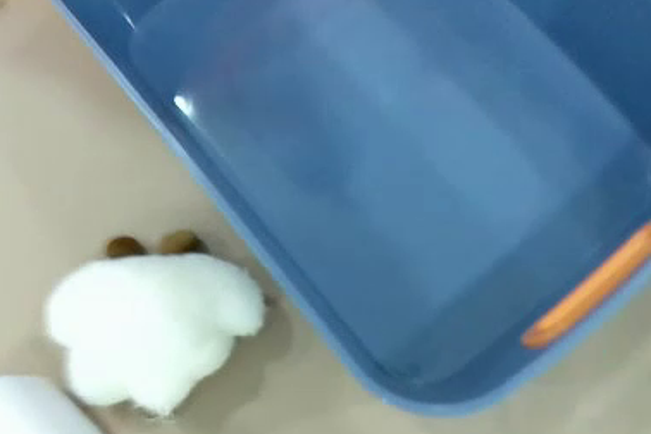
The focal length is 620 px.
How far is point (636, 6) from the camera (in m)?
0.22
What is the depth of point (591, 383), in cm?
28.8
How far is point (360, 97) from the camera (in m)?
0.31
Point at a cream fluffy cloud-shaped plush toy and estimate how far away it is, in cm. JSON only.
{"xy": [148, 324], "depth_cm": 27.6}
